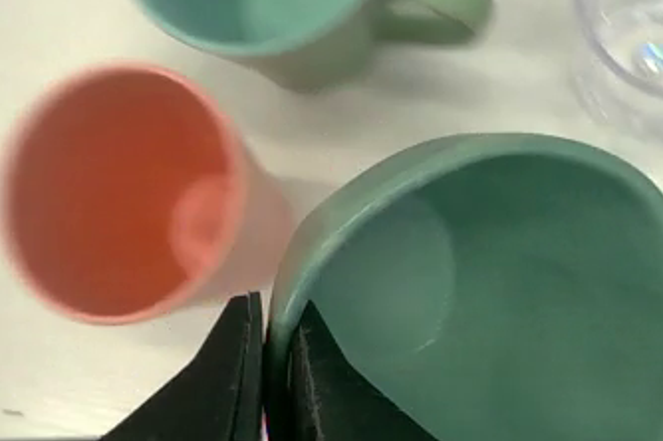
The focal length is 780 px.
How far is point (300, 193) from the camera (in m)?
0.37
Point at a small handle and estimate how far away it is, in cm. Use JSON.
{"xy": [431, 2], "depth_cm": 27.0}
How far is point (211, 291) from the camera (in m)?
0.26
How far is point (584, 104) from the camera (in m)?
0.35
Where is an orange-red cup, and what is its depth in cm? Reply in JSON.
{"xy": [139, 207], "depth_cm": 34.5}
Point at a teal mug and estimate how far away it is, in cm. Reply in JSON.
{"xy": [501, 281], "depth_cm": 17.7}
